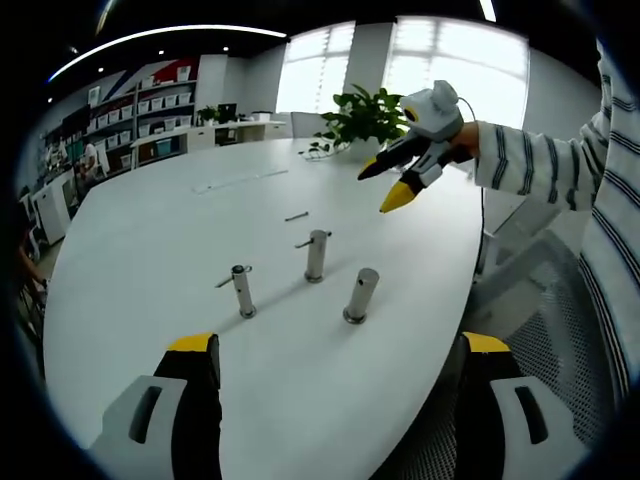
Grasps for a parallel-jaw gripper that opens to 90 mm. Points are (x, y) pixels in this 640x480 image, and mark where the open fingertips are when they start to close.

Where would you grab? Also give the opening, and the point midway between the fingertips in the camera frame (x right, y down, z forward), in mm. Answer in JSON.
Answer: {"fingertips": [[211, 306], [264, 282]], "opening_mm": 60, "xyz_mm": [-92, 48, 185]}

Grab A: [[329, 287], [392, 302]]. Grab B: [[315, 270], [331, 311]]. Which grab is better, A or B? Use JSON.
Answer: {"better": "A", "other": "misses"}

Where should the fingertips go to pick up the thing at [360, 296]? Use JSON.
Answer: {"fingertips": [[339, 295], [382, 297]]}

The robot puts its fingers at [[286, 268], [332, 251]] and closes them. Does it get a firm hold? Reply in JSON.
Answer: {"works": true}

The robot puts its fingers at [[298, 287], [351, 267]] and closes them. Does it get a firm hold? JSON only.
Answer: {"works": false, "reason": "misses"}

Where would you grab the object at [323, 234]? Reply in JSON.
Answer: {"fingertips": [[282, 262], [334, 252]]}

